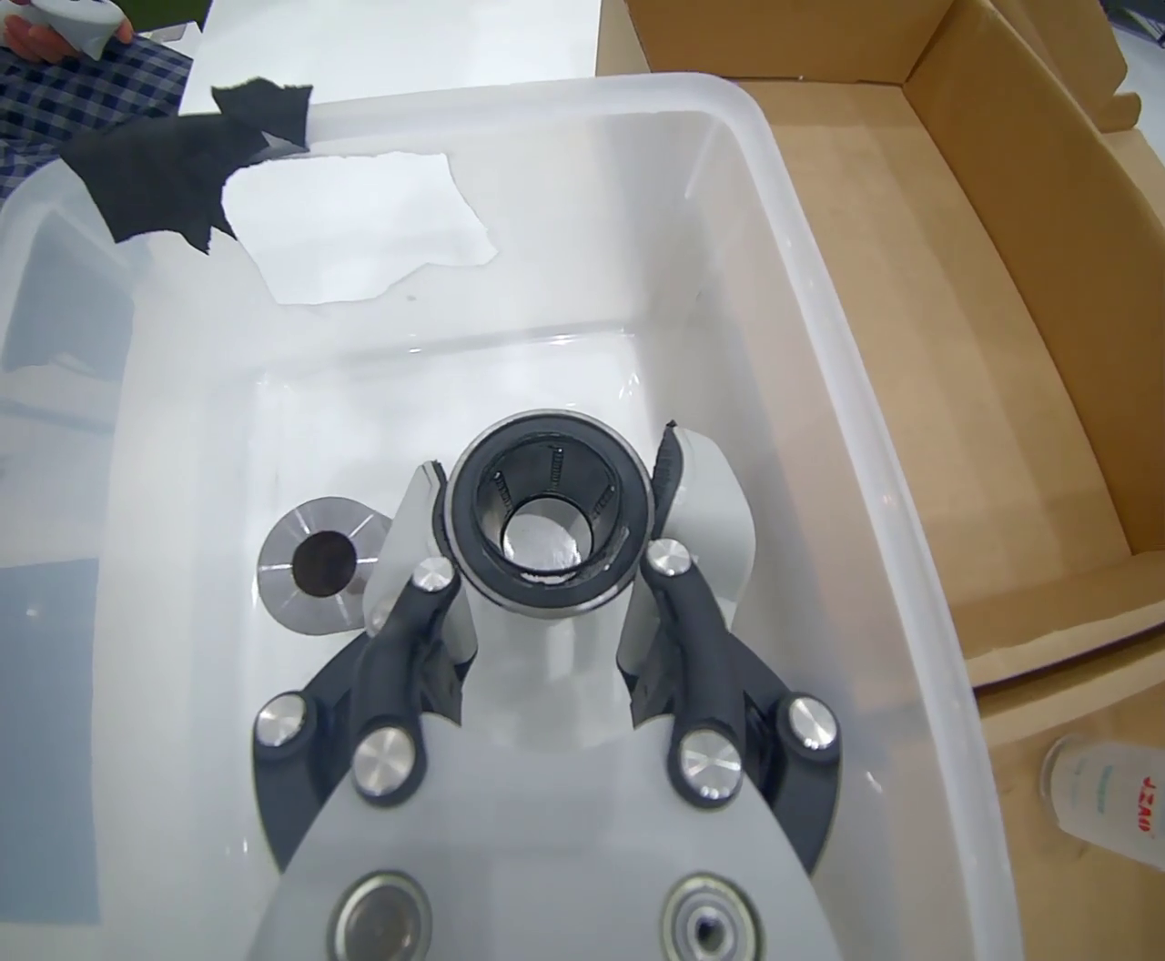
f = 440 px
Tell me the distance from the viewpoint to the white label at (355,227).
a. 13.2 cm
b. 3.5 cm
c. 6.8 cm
a.
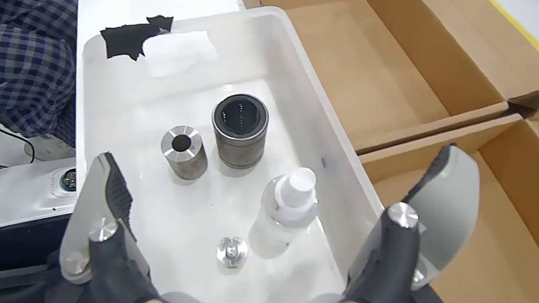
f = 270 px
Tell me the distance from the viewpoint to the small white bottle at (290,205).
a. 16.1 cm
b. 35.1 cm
a.
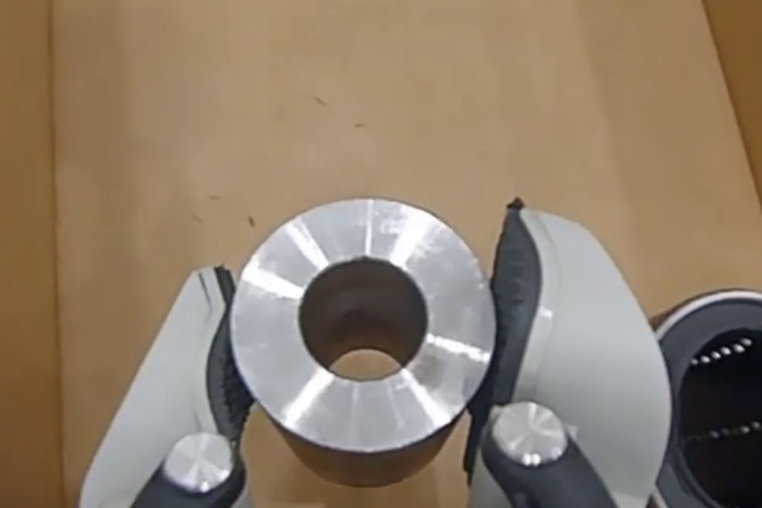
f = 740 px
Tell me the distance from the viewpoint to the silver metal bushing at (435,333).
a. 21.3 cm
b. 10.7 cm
b.
